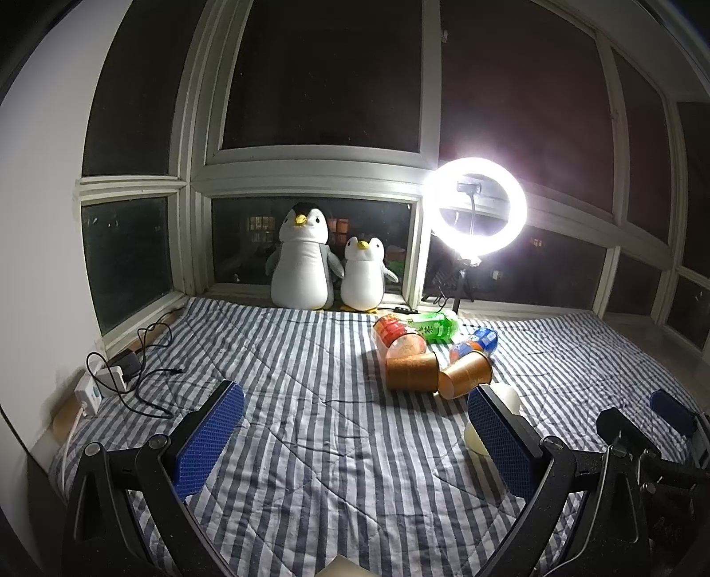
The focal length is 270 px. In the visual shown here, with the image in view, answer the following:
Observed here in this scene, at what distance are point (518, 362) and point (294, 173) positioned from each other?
769mm

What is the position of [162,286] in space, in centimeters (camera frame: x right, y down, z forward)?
(-62.8, -5.5, 72.9)

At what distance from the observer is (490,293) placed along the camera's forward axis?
90.6 cm

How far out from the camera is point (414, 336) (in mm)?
491

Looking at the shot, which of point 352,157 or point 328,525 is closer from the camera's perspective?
point 328,525

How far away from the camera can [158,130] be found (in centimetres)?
52.9

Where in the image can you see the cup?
(506,397)

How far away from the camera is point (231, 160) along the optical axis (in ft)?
2.256

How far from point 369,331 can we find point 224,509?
512 mm

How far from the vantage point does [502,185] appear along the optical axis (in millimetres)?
546

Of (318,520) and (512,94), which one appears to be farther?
(512,94)

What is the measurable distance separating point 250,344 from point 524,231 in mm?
929

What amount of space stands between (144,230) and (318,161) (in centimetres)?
54.8

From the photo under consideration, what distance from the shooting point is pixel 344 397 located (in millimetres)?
440

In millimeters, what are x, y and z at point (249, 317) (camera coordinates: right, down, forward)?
(-272, 37, 667)

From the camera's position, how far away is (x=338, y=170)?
2.306 ft

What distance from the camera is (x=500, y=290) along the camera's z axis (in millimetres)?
904

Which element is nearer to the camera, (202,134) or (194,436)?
(194,436)
